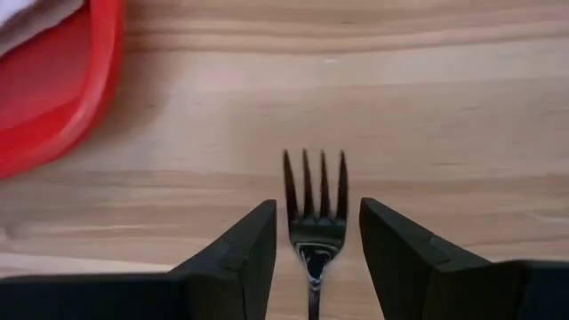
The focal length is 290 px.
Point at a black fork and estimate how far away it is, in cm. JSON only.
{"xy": [316, 228], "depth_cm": 13.2}
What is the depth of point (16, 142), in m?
0.139
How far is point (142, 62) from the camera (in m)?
0.126
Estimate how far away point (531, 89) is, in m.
0.102
